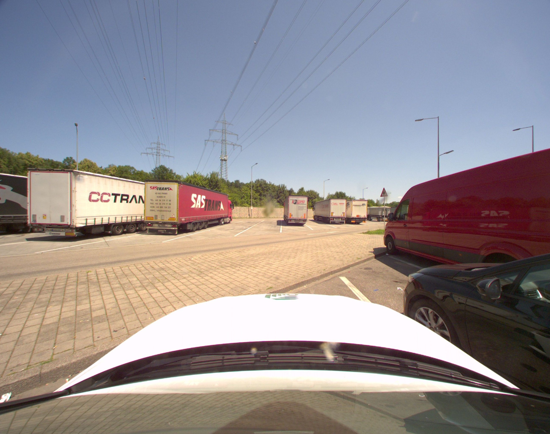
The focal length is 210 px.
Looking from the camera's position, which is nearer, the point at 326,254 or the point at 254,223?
the point at 326,254

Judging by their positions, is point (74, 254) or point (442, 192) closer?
point (442, 192)

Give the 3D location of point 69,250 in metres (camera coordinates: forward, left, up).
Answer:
(9.40, 9.55, -1.57)

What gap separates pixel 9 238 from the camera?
1250cm

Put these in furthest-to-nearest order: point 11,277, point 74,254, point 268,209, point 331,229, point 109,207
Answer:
point 268,209 > point 331,229 > point 109,207 > point 74,254 > point 11,277

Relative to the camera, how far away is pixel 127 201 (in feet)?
50.0

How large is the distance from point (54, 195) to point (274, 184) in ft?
169

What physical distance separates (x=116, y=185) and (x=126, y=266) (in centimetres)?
1183

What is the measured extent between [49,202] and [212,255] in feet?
37.7

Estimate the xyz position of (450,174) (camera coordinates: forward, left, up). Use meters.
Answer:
(5.09, -4.23, 1.00)

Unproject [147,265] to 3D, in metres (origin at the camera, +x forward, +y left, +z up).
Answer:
(5.71, 3.64, -1.36)

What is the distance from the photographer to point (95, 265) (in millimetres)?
6335

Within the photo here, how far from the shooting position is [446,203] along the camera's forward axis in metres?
5.10

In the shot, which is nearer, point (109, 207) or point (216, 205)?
point (109, 207)

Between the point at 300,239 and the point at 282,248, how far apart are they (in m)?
4.37

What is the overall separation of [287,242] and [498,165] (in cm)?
876

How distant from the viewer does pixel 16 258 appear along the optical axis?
7.67 meters

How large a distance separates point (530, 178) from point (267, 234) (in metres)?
14.8

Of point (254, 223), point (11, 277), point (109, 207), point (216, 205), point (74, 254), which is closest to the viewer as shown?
point (11, 277)

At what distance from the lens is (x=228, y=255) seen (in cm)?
717

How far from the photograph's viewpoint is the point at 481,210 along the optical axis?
411cm

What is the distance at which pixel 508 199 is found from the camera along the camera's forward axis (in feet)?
11.8

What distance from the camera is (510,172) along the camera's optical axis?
361 cm
